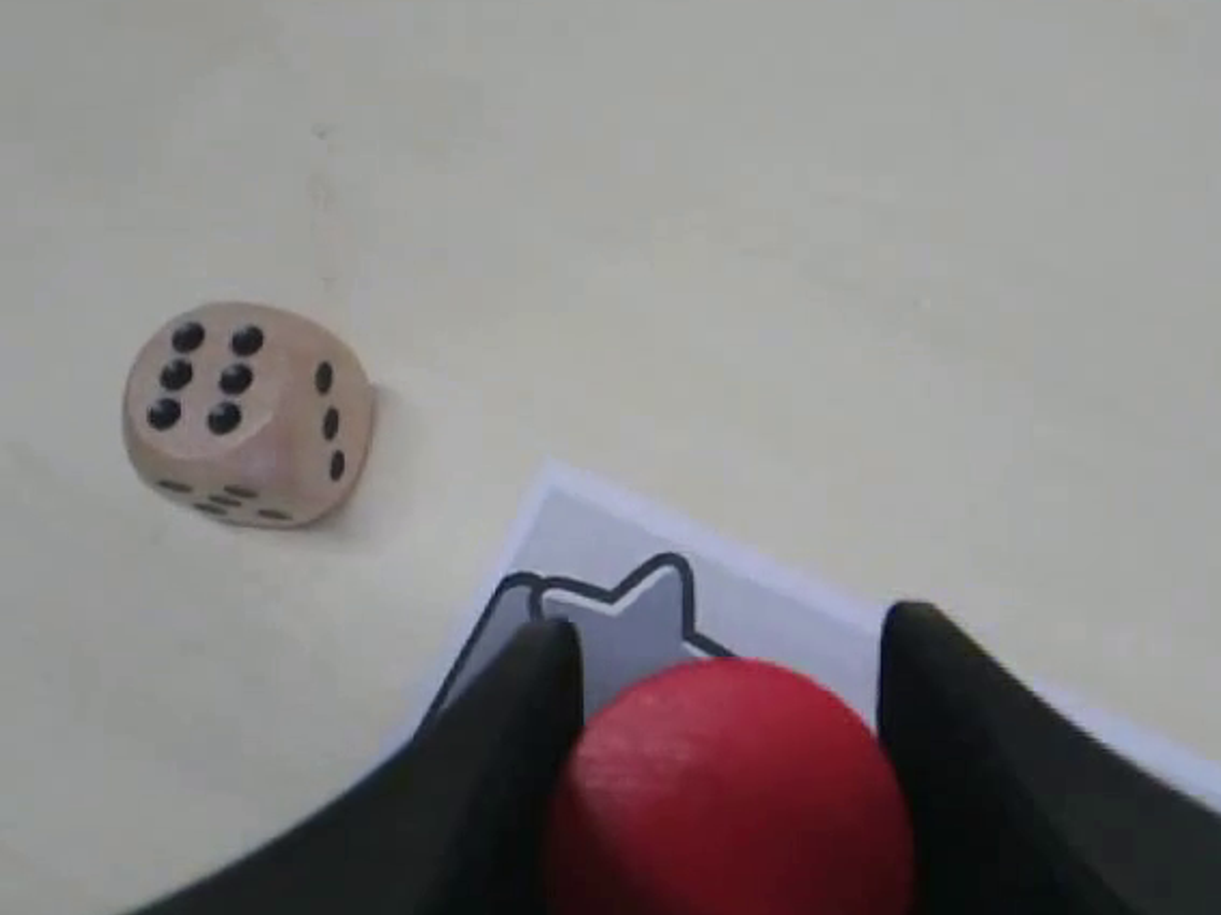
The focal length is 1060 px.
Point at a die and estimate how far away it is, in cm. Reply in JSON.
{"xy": [246, 399], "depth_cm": 16.7}
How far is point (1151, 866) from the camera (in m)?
0.065
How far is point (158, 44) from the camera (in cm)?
23.4
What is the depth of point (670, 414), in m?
0.193
